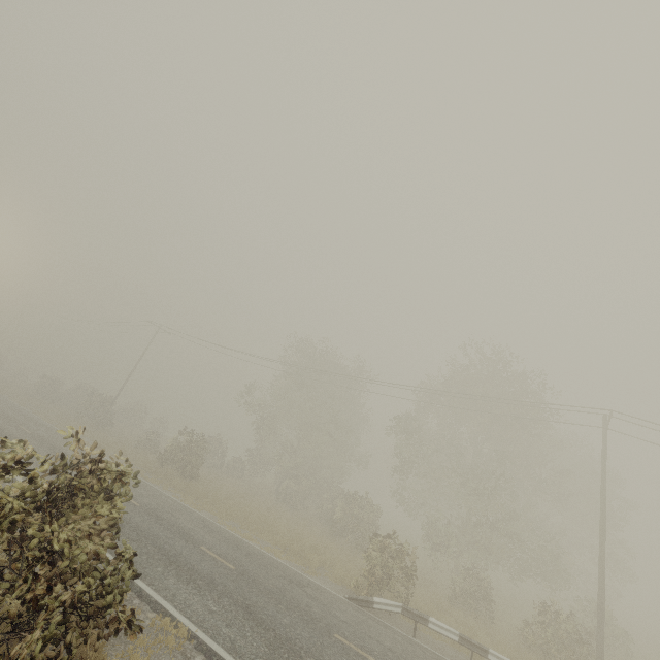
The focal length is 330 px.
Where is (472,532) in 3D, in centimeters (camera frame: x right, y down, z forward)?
(928, 1316, 2144)

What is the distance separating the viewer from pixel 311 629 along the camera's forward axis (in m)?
9.57

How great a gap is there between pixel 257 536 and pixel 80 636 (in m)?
13.4

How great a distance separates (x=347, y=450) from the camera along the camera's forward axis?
34406 mm

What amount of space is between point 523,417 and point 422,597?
12.1m

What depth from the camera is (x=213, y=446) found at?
1369 inches

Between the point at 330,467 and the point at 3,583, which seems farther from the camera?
the point at 330,467

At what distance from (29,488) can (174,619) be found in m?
5.36

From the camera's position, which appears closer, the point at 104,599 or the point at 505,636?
the point at 104,599

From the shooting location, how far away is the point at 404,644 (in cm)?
1097

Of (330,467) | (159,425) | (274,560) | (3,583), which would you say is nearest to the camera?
(3,583)

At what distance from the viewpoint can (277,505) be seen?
25734mm

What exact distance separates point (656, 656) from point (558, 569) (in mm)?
9830

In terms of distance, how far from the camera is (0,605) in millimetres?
5434

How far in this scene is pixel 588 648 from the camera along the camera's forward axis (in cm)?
1480

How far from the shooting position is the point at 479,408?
25453 millimetres

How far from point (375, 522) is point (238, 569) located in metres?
13.6

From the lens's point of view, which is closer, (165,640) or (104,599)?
(104,599)

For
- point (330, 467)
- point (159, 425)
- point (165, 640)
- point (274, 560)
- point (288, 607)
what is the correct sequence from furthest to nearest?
1. point (159, 425)
2. point (330, 467)
3. point (274, 560)
4. point (288, 607)
5. point (165, 640)
